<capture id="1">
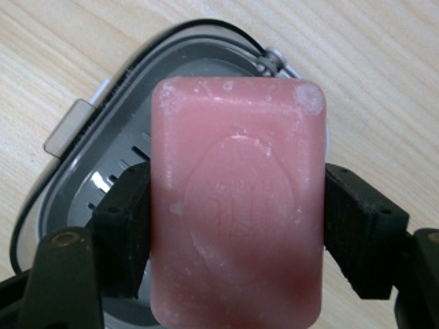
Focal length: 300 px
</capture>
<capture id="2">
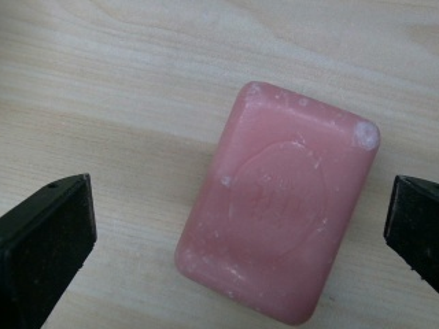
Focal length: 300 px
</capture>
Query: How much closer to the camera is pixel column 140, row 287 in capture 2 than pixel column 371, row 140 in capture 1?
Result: 1.4 in
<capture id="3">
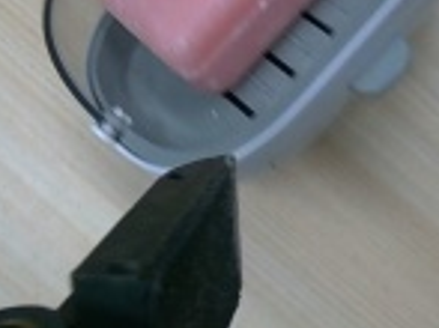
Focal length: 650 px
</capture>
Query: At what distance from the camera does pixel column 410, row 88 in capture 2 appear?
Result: about 5.1 in
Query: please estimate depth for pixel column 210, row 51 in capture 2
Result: about 5.5 in
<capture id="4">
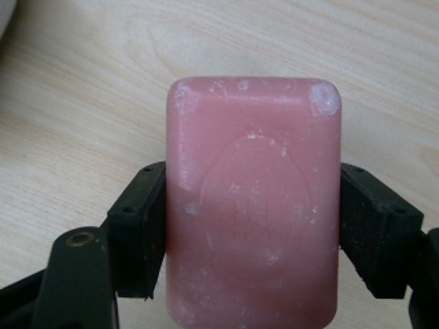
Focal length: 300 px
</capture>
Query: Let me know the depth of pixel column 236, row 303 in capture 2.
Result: about 5.2 in
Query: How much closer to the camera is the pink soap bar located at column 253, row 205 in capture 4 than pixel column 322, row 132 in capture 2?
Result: 0.8 in
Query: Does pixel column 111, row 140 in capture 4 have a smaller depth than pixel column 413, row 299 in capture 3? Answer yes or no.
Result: yes
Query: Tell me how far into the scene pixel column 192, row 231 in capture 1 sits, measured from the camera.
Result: about 3.3 in
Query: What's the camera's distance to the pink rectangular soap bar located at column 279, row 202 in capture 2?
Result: about 4.0 in
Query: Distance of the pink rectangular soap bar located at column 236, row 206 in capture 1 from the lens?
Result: about 3.3 in
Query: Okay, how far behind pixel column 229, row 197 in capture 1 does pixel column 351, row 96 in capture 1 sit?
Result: about 3.4 in
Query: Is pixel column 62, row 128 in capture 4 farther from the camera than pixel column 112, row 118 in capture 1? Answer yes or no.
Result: yes
